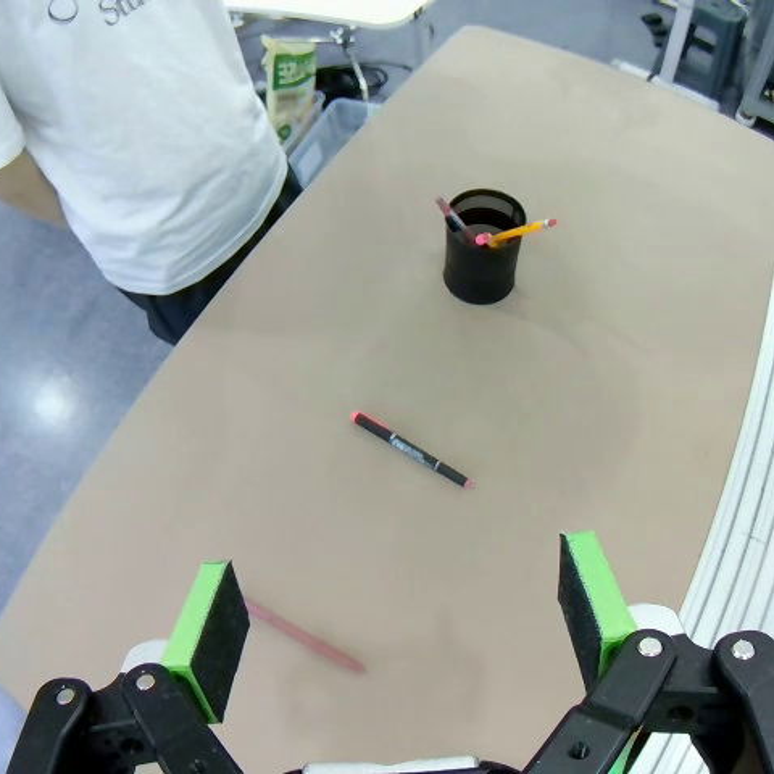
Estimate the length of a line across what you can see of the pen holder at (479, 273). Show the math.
Physical size ≈ 12.6 cm
Edge pixels: (470, 303), (492, 190)
Size in the image = √((492 - 470)² + (303 - 190)²) = 115 px
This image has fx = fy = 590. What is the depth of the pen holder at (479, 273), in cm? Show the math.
Distance = focal length × physical size / size in the image = 590 × 12.6 / 115 = 64.6 cm
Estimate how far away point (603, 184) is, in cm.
71.6
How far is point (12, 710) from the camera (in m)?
1.29
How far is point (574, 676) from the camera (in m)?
0.48
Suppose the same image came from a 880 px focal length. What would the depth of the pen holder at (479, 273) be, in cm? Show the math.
Distance = focal length × physical size / size in the image = 880 × 12.6 / 115 = 96.4 cm
